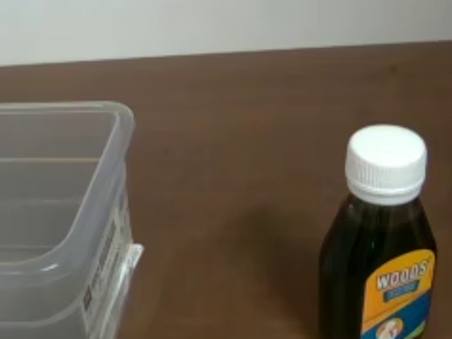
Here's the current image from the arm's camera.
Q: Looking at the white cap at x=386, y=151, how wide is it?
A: 2.9 cm
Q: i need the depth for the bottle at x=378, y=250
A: 25.3 cm
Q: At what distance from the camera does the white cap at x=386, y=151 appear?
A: 24.3 cm
